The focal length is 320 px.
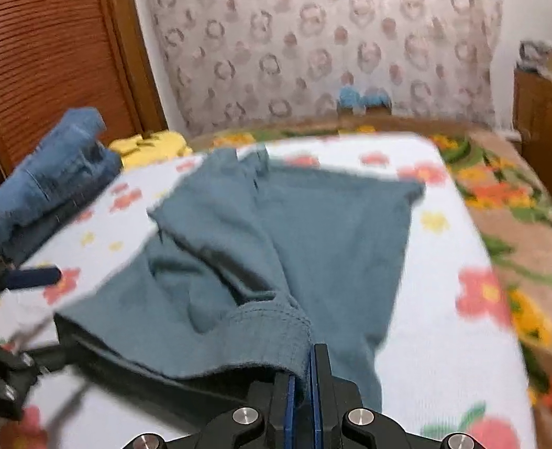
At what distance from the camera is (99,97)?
1.08 m

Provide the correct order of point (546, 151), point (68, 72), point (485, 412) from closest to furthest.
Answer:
point (485, 412) → point (68, 72) → point (546, 151)

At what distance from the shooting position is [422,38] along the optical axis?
157.1cm

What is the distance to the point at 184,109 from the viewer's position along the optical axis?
2.27 metres

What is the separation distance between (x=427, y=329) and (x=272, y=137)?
1.29 meters

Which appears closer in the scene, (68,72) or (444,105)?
(68,72)

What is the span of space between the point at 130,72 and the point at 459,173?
1341 mm

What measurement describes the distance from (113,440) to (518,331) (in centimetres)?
51.3

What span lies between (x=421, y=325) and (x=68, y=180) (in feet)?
1.53

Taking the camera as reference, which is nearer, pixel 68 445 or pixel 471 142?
pixel 68 445

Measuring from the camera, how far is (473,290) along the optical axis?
8.04 inches

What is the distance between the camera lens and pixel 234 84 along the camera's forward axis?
207.4 centimetres

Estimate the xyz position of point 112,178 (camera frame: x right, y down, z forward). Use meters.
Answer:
(-0.262, -0.080, 0.479)

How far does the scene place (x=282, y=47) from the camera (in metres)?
1.86

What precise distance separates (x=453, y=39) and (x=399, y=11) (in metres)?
0.35

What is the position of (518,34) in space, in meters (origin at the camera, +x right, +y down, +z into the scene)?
(1.399, -1.237, 1.329)

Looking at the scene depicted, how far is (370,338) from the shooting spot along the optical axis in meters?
0.19

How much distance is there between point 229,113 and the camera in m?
2.21

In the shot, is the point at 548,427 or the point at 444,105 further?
the point at 444,105

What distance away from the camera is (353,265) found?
24.2 centimetres

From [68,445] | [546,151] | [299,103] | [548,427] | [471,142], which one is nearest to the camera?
[68,445]

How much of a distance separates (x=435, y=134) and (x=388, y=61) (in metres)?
0.85

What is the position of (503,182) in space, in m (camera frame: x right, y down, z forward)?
(0.638, -0.143, 0.770)
